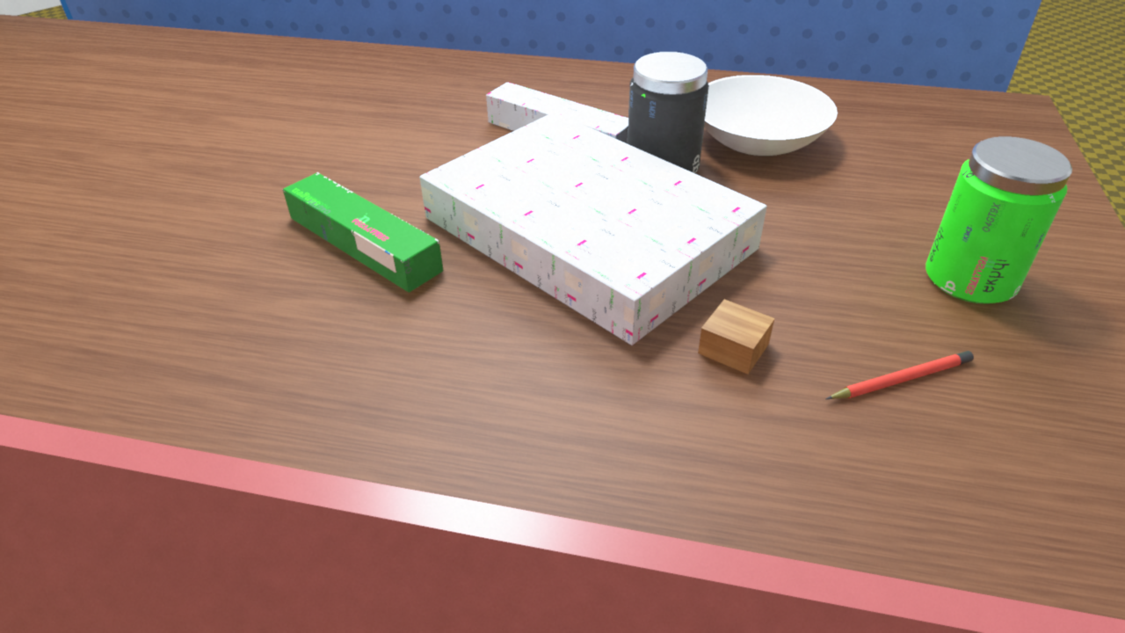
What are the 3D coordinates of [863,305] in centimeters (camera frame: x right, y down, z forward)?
(27.2, -1.0, 69.6)

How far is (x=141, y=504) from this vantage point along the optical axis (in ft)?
1.481

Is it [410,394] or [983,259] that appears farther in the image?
[983,259]

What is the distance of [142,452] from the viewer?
1.433 ft

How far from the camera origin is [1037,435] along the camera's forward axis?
581 millimetres

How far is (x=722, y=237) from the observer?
69.2cm

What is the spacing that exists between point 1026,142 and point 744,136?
0.908ft

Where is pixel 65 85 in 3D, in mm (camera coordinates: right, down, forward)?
(-692, -321, 1072)

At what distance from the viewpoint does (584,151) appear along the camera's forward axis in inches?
31.94

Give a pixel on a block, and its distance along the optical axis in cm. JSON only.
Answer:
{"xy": [736, 336], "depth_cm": 62.5}

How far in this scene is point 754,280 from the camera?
72.6cm

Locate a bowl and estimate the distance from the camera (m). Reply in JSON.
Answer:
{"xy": [766, 114], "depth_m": 0.960}

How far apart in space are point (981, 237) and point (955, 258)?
32 mm

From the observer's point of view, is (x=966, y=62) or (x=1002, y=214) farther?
(x=966, y=62)

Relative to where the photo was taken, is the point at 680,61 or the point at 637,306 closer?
the point at 637,306

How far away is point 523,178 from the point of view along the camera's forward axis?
0.773 metres

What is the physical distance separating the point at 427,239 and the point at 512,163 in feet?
0.447

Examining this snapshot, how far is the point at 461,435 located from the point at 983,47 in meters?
1.047

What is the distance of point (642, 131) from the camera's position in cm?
82.2
